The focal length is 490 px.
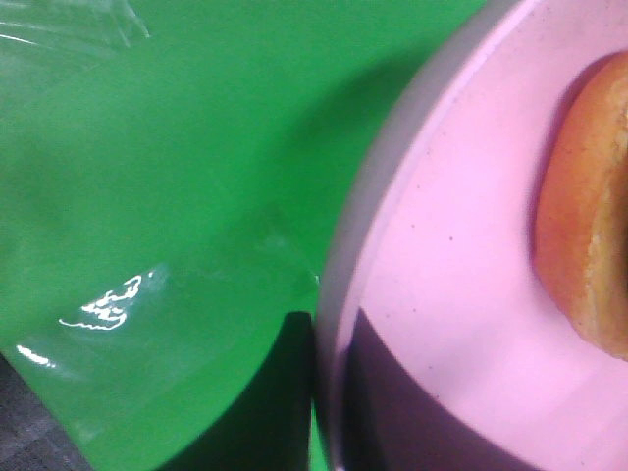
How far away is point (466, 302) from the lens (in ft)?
0.47

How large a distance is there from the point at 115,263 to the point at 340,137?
0.12 meters

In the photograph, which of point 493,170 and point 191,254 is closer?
point 493,170

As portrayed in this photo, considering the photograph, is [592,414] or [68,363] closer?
[592,414]

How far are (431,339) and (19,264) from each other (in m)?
0.15

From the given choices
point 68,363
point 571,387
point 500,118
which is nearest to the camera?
point 500,118

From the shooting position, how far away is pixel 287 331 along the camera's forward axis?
0.10m

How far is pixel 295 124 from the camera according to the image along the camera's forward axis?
225 millimetres

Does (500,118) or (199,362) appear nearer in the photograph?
(500,118)

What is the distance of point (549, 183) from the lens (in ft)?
0.48

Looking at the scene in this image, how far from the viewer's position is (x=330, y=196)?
24.7 cm

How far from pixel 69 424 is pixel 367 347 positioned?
7.29 inches

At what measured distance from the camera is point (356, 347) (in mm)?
90

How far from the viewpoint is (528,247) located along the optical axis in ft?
0.50

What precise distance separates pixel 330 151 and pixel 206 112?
0.06m

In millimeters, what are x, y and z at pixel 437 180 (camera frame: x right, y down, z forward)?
(31, -9, 124)

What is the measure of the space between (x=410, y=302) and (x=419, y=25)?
16.3 cm

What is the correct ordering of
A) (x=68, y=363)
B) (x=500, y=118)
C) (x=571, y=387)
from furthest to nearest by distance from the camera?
(x=68, y=363) → (x=571, y=387) → (x=500, y=118)

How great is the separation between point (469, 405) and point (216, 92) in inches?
5.88

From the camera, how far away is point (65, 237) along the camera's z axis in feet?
0.63

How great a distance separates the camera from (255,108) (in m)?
0.21

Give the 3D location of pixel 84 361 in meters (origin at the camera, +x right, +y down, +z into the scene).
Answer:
(-0.098, 0.061, 0.211)

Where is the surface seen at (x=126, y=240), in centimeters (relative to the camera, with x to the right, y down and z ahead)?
(-7.8, 1.0, 20.4)
